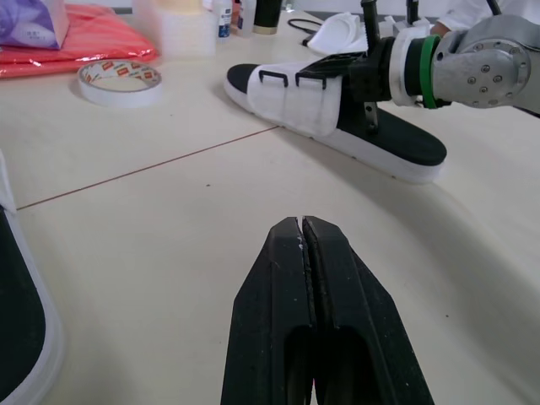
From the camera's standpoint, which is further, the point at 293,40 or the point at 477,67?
the point at 293,40

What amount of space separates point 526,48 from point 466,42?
0.041m

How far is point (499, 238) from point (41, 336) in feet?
1.143

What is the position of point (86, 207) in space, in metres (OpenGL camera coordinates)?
(-0.137, -0.005, -0.240)

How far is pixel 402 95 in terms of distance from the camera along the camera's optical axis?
29.1 centimetres

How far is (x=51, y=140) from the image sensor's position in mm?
295

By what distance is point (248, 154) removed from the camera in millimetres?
327

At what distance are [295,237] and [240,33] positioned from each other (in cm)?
62.2

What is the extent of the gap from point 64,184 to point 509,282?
35.7 centimetres

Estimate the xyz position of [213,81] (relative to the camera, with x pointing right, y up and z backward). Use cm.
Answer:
(-8.0, 16.1, -44.6)

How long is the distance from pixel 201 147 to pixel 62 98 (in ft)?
0.553

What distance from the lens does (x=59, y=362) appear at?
150 millimetres

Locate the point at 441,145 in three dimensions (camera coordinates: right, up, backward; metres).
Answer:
(0.177, 0.058, -0.347)

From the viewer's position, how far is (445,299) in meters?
0.234

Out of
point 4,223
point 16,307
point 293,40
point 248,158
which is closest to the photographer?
point 16,307

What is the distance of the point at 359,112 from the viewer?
1.141 feet

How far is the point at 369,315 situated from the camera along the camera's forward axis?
60 mm

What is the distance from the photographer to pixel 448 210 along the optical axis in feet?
1.046

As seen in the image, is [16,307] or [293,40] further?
[293,40]

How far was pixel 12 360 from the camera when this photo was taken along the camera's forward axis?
5.51 inches

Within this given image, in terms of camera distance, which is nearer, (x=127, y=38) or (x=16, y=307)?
(x=16, y=307)

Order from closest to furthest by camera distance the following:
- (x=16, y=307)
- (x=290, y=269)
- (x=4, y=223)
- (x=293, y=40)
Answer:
(x=290, y=269)
(x=16, y=307)
(x=4, y=223)
(x=293, y=40)

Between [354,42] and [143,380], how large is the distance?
1.977ft
